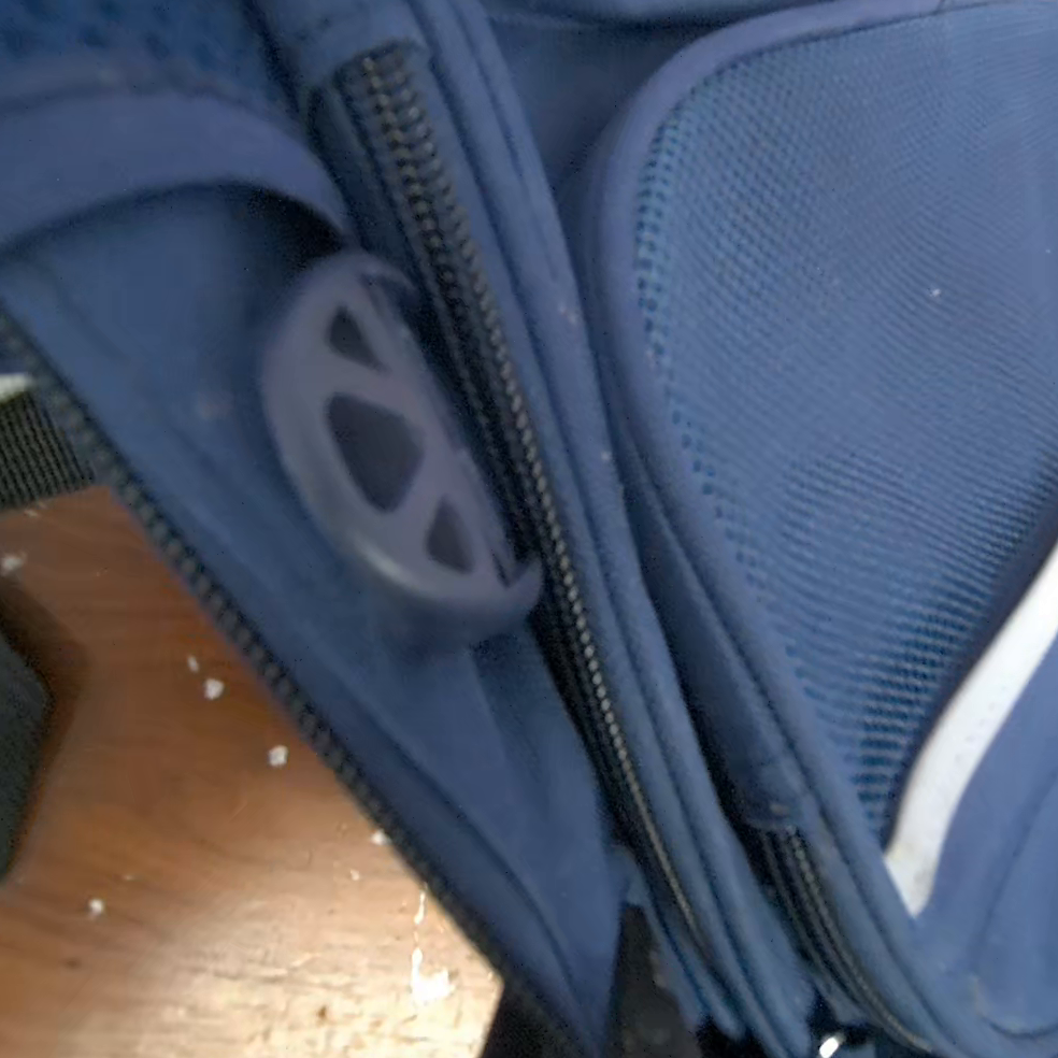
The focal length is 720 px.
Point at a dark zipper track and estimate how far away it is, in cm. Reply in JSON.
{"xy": [384, 104], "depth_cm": 6.6}
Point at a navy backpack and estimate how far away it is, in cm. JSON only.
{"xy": [642, 314], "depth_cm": 8.4}
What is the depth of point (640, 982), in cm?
7.4
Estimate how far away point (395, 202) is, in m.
0.070
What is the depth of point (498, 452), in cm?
7.8
